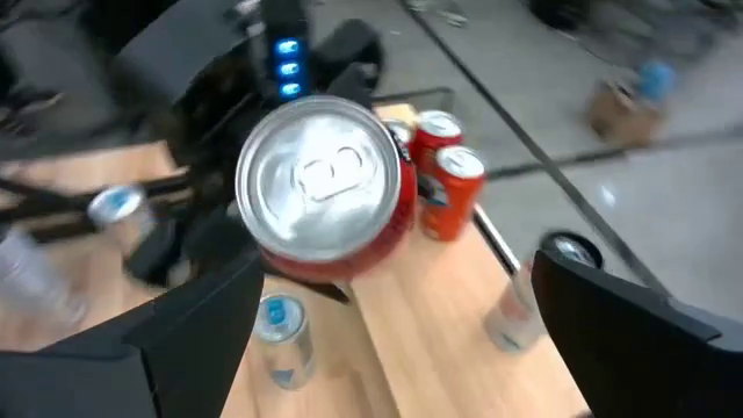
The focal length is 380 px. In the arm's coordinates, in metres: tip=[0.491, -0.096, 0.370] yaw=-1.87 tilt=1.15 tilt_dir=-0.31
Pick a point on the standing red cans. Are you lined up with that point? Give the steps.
Standing red cans: pixel (442, 174)
Going straight down, the gripper lands: below the image
Gap right in the image ≈ 0.077 m
Gap up in the image ≈ 0.269 m
Image right, in the arm's axes = (cos(yaw), sin(yaw)) = (cos(-1.87), sin(-1.87)) = (-0.295, -0.956)
Image up, in the arm's axes = (-sin(yaw), cos(yaw)) = (0.956, -0.295)
Move = gap right × image right + gap up × image up = 0.077 × (-0.295, -0.956) + 0.269 × (0.956, -0.295) = (0.234, -0.153) m
Goal = tip + move = (0.491, -0.096) + (0.234, -0.153) = (0.725, -0.249) m
Distance to move = √(0.234² + (-0.153)²) = 0.280 m
Lined up (within 0.02 m)? 0.280 ≥ 0.02, so no
